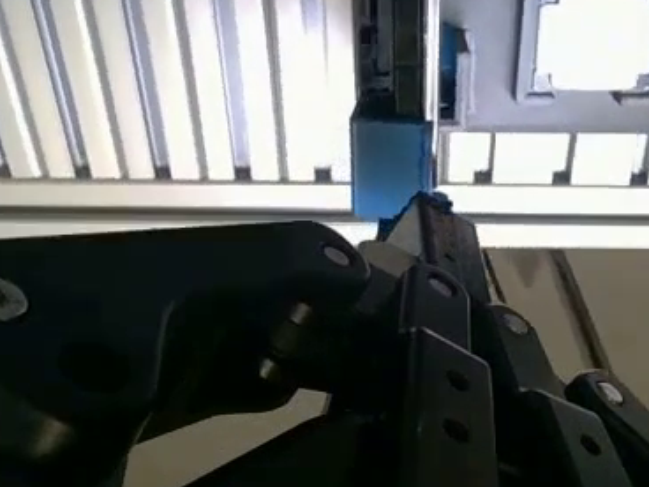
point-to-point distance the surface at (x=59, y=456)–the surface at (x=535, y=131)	11.5 inches.
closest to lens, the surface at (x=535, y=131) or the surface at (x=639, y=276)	The surface at (x=535, y=131).
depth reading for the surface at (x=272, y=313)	3.9 inches.
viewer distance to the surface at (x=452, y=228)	5.7 inches.
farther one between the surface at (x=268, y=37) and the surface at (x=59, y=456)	The surface at (x=268, y=37).
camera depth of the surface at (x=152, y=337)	3.1 inches.
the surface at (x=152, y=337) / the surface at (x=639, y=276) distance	53.2 inches.
